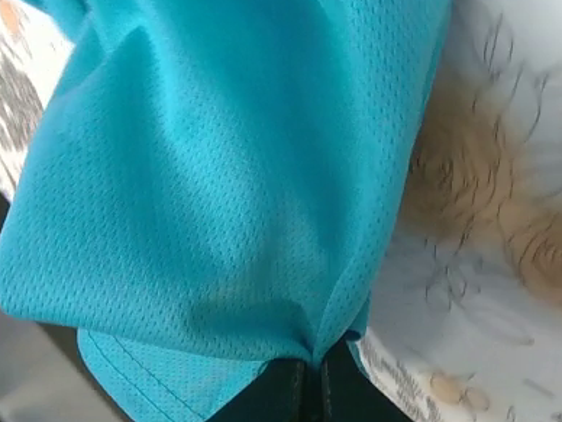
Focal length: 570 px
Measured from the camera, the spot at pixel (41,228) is five inches away.
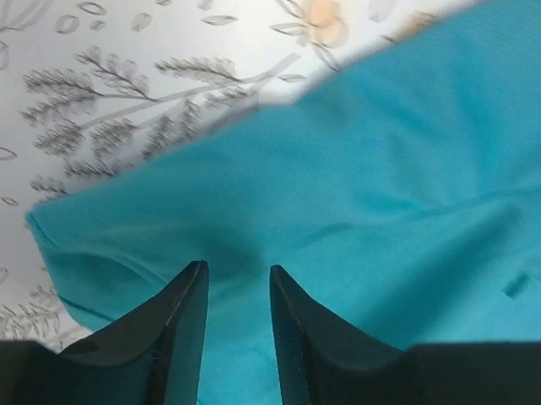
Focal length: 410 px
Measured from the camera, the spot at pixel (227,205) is six inches away.
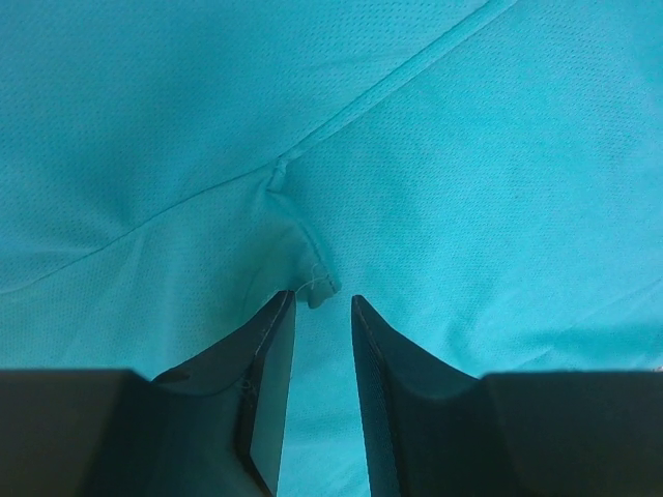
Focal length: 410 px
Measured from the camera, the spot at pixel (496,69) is five inches away.
